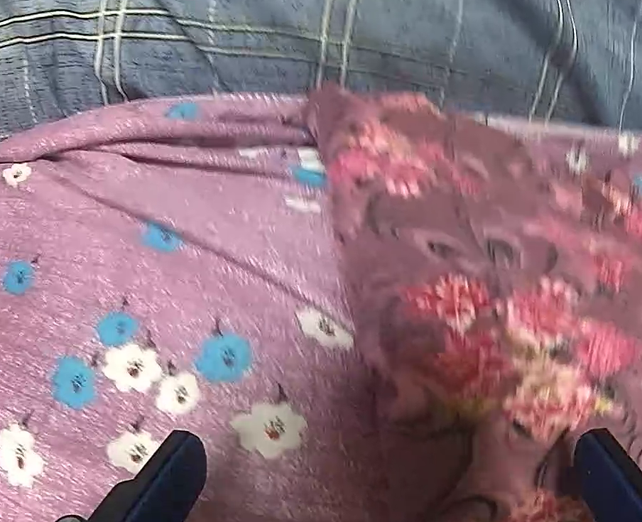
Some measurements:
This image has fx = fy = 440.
Query: Between the lilac flowered sheet at (128, 283) and the surface at (37, 427), which is further from where the shot was taken?
Result: the lilac flowered sheet at (128, 283)
Query: Estimate how far from the lens the surface at (190, 381) is. No need to be exact.
Result: 6 inches
Query: In this image, which is closer: the surface at (354, 74) or the surface at (160, 258)?
Result: the surface at (160, 258)
Query: How far does the camera sit from the surface at (62, 330)? No need to be exact.
Result: 6 inches
Query: For my depth test, please say which of the surface at (490, 185) and the surface at (31, 466) is the farther object.
Result: the surface at (490, 185)
Query: How distant is the lilac flowered sheet at (128, 283) from the surface at (31, 466)? No need to be exact.
Result: 4 inches
